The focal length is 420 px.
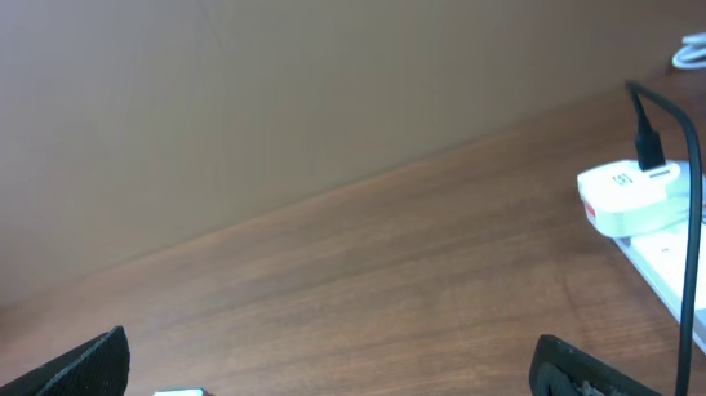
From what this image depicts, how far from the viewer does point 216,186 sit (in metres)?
0.664

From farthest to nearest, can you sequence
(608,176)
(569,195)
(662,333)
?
(569,195) → (608,176) → (662,333)

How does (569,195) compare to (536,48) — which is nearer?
(569,195)

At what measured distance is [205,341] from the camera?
0.441 m

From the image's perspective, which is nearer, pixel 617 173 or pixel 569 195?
pixel 617 173

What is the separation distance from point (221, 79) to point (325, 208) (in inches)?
9.27

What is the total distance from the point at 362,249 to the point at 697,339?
29.4 centimetres

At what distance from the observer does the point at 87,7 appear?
0.547 m

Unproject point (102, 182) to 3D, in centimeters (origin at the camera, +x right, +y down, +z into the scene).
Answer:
(-41.9, -2.6, 67.4)

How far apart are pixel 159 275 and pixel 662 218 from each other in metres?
0.629

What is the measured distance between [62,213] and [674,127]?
0.887m

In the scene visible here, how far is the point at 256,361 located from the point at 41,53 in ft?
1.800

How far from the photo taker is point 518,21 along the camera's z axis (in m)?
0.530

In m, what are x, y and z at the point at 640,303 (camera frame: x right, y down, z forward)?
(0.189, 0.070, 0.284)

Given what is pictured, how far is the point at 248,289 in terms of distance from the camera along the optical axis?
1.633ft

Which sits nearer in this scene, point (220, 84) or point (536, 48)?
point (536, 48)

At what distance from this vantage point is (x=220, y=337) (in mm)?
437

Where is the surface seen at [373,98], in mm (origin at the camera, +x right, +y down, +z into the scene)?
(28, -138, 585)

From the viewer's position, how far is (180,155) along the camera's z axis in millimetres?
643

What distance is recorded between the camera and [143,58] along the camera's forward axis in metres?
0.576

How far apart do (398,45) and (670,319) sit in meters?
0.418

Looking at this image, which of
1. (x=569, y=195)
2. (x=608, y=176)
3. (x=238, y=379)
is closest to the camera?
(x=608, y=176)

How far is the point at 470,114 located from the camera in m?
0.588
